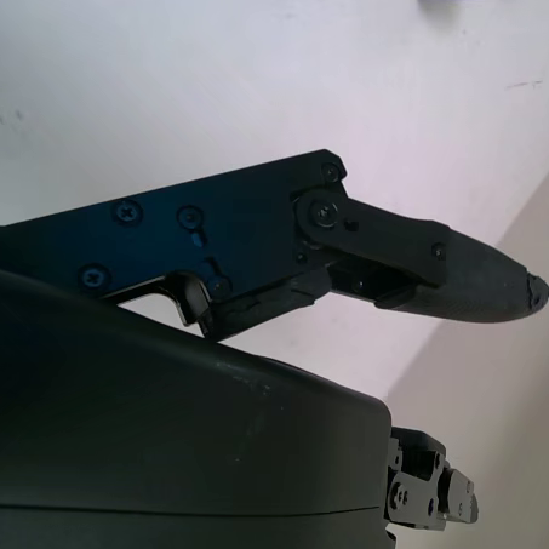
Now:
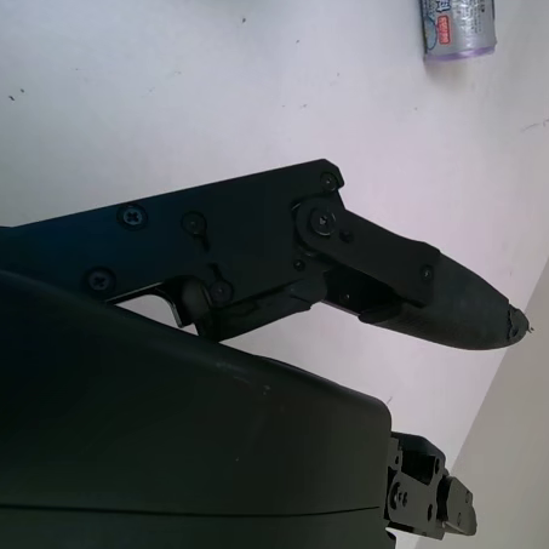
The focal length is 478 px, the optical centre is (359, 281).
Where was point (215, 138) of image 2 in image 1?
[191, 33]
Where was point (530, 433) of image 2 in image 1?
[466, 377]
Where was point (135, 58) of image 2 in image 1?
out of view
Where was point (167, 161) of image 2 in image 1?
[141, 47]
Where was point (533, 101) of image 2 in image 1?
[527, 59]
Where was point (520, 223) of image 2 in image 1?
[492, 179]
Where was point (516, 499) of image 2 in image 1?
[442, 433]
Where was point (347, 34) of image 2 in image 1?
out of view
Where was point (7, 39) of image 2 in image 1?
out of view
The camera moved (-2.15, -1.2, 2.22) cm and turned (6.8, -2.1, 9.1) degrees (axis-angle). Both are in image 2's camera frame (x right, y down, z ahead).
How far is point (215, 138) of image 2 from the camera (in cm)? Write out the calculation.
Same point in image 1: (191, 33)
Lens distortion: small
Corrected for the turn = (191, 33) rotated by (-6.8, 2.1, -9.1) degrees = (188, 129)
Parallax in x = 188 - 215 = -27 px
Pixels from centre = 188 - 359 = -171 px
Depth = (focal length * move right - pixels from centre * move ahead) / parallax = (478 * (-2.15) - (-171) * 2.22) / (-27) = (-1027.7 - (-379.62)) / (-27) = -648.08 / (-27) = 24.0 cm
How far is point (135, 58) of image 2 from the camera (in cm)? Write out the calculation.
Same point in image 1: out of view, so can't triangulate
Estimated depth: about 20.0 cm
